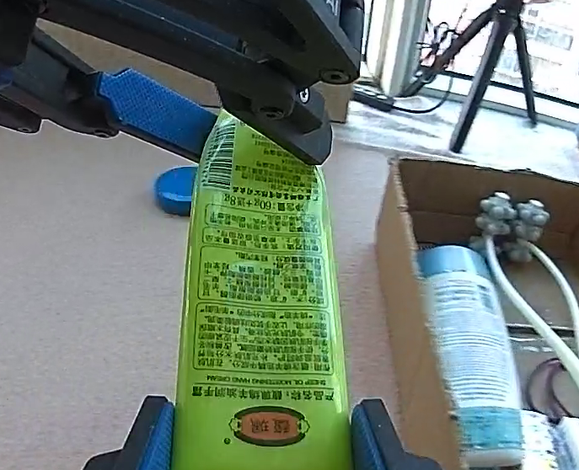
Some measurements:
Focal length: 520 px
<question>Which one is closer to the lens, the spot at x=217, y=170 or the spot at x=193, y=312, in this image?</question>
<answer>The spot at x=193, y=312</answer>
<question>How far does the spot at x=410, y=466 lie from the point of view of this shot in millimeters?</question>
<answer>Approximately 89 mm</answer>
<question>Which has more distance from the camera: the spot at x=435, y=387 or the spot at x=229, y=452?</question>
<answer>The spot at x=435, y=387</answer>
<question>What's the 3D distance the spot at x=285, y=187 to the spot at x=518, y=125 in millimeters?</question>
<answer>Approximately 532 mm</answer>
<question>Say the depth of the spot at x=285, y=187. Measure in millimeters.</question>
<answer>Approximately 153 mm</answer>
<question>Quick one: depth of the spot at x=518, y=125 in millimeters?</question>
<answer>Approximately 587 mm</answer>
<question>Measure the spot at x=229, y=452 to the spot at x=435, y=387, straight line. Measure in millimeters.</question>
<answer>Approximately 107 mm</answer>
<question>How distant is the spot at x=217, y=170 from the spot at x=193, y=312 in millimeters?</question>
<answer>Approximately 47 mm</answer>
